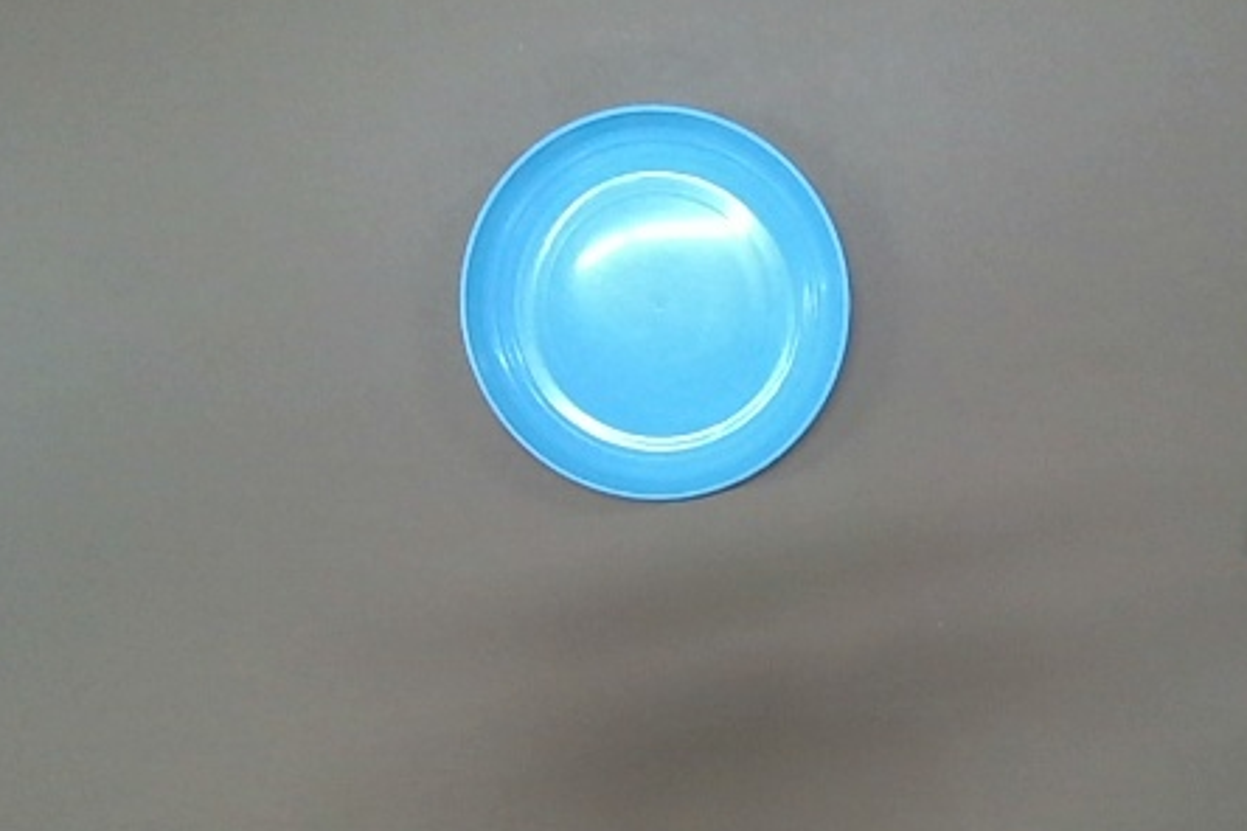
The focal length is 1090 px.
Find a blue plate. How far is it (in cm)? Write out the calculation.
Pixel: (652, 270)
Edges: (655, 108), (655, 498)
Size in pixels = 498 - 108 = 390 px
True size ~ 19.6 cm
Distance = focal length * true size / size in pixels = 1090 * 19.6 / 390 = 54.8 cm
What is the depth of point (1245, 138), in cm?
56.0
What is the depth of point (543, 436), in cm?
56.9
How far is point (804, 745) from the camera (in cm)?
61.4
